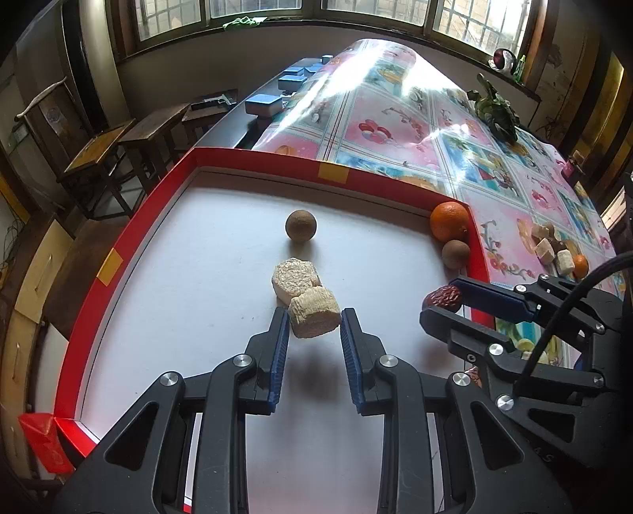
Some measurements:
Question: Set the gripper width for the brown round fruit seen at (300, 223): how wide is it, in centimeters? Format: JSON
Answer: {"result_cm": 2}

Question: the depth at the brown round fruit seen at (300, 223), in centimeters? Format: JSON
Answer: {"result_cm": 16}

